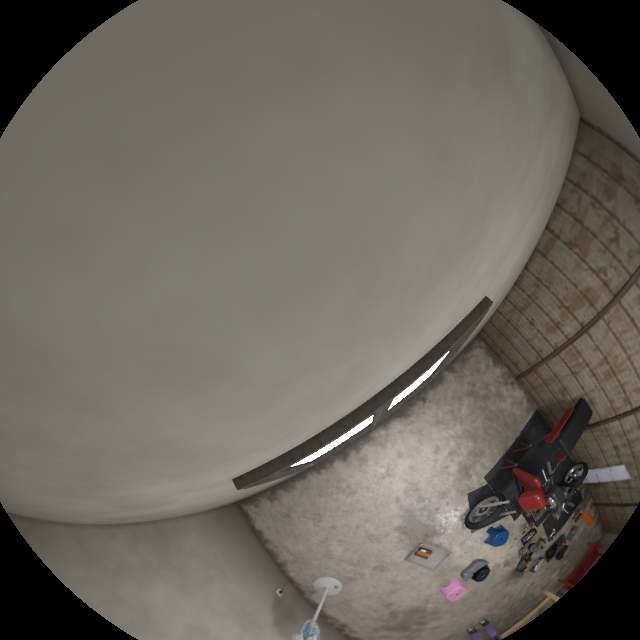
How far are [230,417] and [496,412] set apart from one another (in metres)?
2.896

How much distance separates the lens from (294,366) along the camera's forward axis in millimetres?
195

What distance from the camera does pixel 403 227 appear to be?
141 mm

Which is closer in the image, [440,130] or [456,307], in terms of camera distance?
[440,130]

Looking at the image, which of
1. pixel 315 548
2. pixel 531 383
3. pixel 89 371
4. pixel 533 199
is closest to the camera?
pixel 89 371

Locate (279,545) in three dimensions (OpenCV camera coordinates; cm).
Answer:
(-46.2, 257.0, 155.9)

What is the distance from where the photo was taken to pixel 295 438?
0.433 metres

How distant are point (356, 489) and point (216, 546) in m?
1.563

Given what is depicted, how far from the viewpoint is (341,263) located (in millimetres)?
135

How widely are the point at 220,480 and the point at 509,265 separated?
46.02 inches

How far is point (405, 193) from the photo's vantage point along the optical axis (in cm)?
11.8

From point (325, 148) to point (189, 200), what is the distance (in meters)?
0.060

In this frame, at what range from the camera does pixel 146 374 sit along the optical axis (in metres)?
0.104

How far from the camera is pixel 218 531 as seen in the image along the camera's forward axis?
1308 mm

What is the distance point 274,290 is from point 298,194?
5.4 cm

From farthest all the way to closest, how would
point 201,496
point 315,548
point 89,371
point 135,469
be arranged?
point 315,548 → point 201,496 → point 135,469 → point 89,371

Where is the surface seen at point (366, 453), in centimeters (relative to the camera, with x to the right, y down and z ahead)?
(49.5, 142.2, 203.4)

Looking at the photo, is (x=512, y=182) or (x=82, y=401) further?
(x=512, y=182)

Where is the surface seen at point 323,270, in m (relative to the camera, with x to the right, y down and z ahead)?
(0.002, -0.030, 0.131)

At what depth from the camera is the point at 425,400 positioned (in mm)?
2186

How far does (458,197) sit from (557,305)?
2.171m

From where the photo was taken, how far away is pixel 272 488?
6.495 feet

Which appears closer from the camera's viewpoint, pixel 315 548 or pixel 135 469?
pixel 135 469
